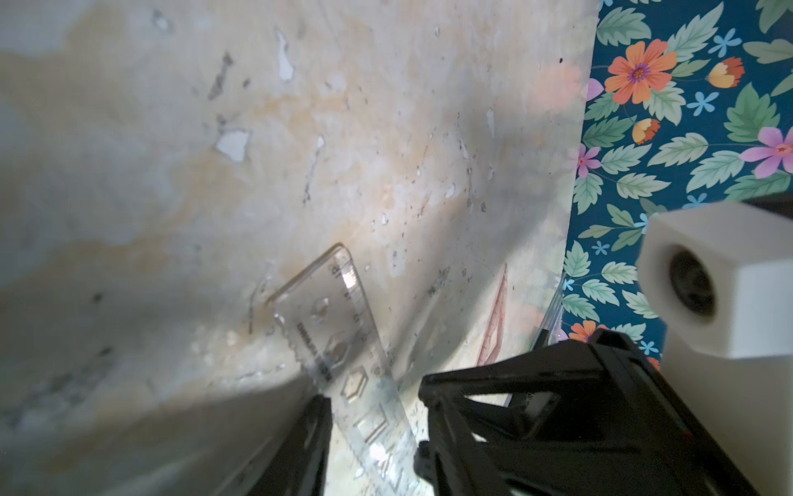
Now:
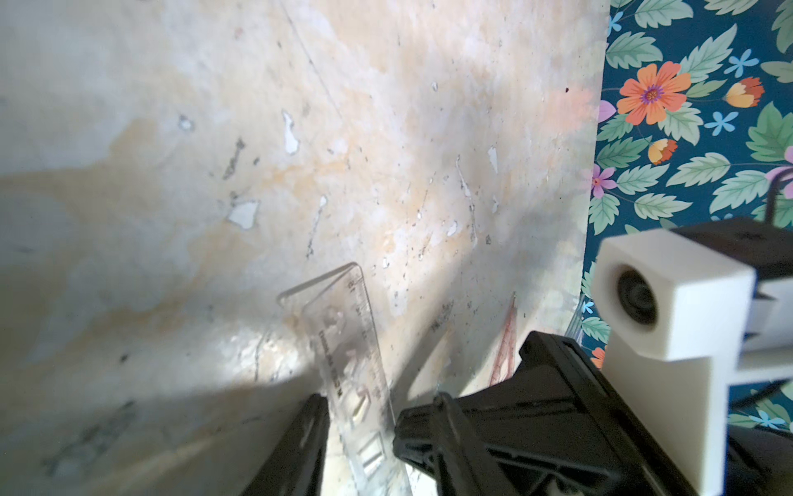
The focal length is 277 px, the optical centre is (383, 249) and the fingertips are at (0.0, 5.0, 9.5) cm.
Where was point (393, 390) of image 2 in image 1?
[391, 353]
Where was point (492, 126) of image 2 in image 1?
[491, 87]
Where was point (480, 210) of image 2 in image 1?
[477, 175]
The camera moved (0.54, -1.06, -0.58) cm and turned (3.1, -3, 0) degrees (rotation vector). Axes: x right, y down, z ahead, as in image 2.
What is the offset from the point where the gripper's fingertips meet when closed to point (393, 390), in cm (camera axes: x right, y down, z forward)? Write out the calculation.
Match in image 1: (391, 353)
Lens distortion: small, but non-square pixels can throw off triangulation
Estimated depth ≈ 12.9 cm
Right of the camera ≈ 0.5 cm
Down from the camera ≈ 6.1 cm
From the fingertips = (right, down, depth) - fingertips = (0.5, 6.1, 12.9) - (0.0, 5.0, 9.5) = (0.5, 1.1, 3.4) cm
Between the fingers? no
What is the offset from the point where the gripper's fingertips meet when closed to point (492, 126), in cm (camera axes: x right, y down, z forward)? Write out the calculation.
Match in image 1: (491, 87)
Lens distortion: small
With the camera's turn undone = (491, 87) rotated by (-3.1, 3, 0) degrees = (505, 103)
Shift in y = 103 - 126 = -23 px
Pixels from centre = 103 - 249 = -146 px
Depth = (focal length × move down - pixels from centre × move ahead) / shift = (277 × (-1.06) - (-146) × (-0.58)) / (-23) = (-293.62 - 84.68) / (-23) = -378.3 / (-23) = 16.4 cm
Right of the camera ≈ 6.6 cm
Down from the camera ≈ -6.9 cm
From the fingertips = (right, down, depth) - fingertips = (6.6, -6.9, 16.4) - (0.0, 5.0, 9.5) = (6.6, -11.9, 6.9) cm
Between the fingers? no
